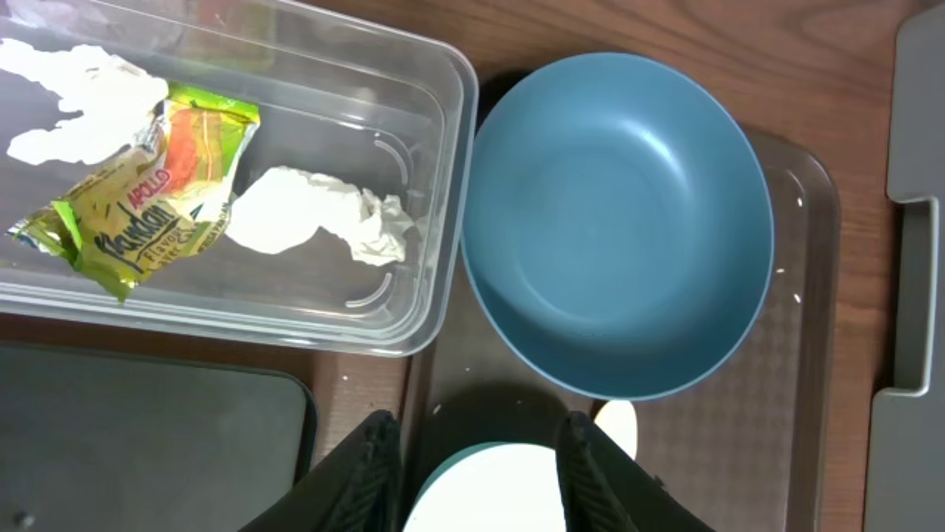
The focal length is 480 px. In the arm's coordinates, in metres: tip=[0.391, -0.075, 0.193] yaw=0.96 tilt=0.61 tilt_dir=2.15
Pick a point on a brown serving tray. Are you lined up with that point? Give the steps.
Brown serving tray: pixel (733, 430)
Where the gripper would land if lowered straight down: (387, 356)
Error right in the picture ≈ 0.244 m
Error up in the picture ≈ -0.054 m
Picture right, in the arm's axes = (cos(yaw), sin(yaw)) = (cos(0.96), sin(0.96)) = (0.574, 0.819)
Picture up, in the arm's axes = (-sin(yaw), cos(yaw)) = (-0.819, 0.574)
Move = error right × picture right + error up × picture up = 0.244 × (0.574, 0.819) + (-0.054) × (-0.819, 0.574) = (0.184, 0.169) m
Target = tip + move = (0.391, -0.075) + (0.184, 0.169) = (0.575, 0.094) m
Distance to move = √(0.184² + 0.169²) = 0.250 m
Lined up (within 0.02 m)? 0.250 ≥ 0.02, so no
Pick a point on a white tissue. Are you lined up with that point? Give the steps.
White tissue: pixel (104, 87)
Where the gripper would land if lowered straight down: (387, 356)
Error right in the picture ≈ -0.148 m
Error up in the picture ≈ 0.135 m
Picture right, in the arm's axes = (cos(yaw), sin(yaw)) = (cos(0.96), sin(0.96)) = (0.574, 0.819)
Picture up, in the arm's axes = (-sin(yaw), cos(yaw)) = (-0.819, 0.574)
Move = error right × picture right + error up × picture up = -0.148 × (0.574, 0.819) + 0.135 × (-0.819, 0.574) = (-0.196, -0.044) m
Target = tip + move = (0.391, -0.075) + (-0.196, -0.044) = (0.195, -0.119) m
Distance to move = √((-0.196)² + (-0.044)²) = 0.201 m
Lined up (within 0.02 m)? 0.201 ≥ 0.02, so no
